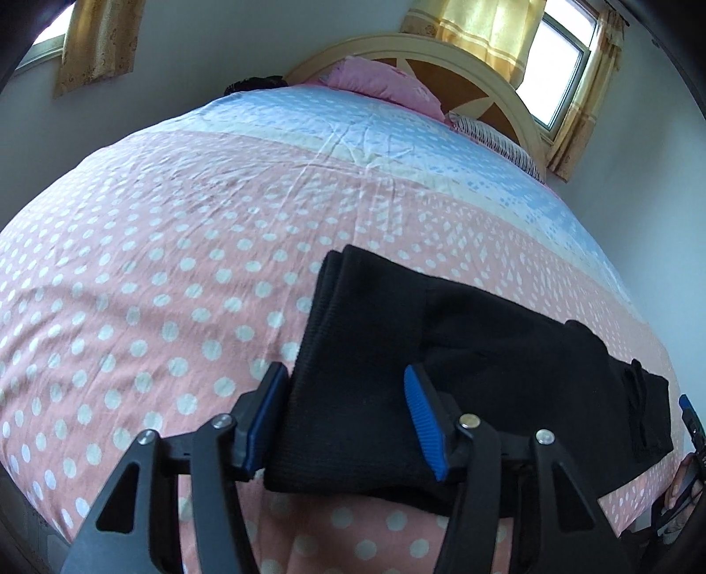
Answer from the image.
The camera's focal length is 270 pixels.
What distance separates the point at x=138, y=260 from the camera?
0.128 m
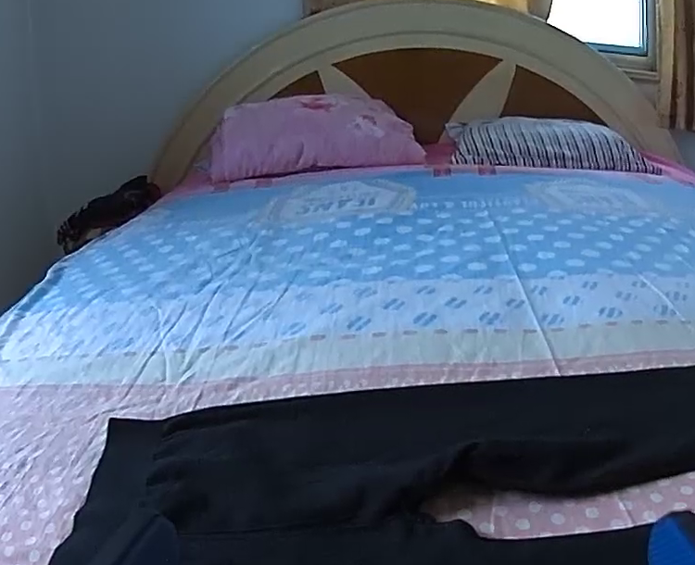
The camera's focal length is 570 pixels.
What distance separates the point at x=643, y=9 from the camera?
1.805 m
